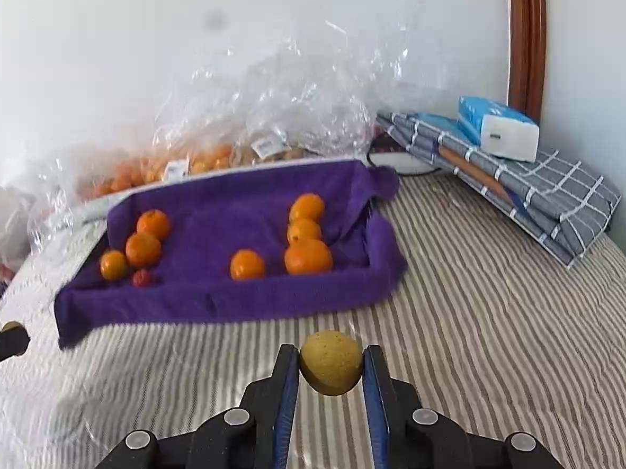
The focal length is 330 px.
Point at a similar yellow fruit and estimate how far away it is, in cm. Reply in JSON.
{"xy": [331, 357], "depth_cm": 11.1}
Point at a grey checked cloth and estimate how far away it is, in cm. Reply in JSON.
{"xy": [566, 211], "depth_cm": 27.3}
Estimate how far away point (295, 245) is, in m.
0.28
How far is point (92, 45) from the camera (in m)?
0.37
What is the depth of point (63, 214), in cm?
39.1
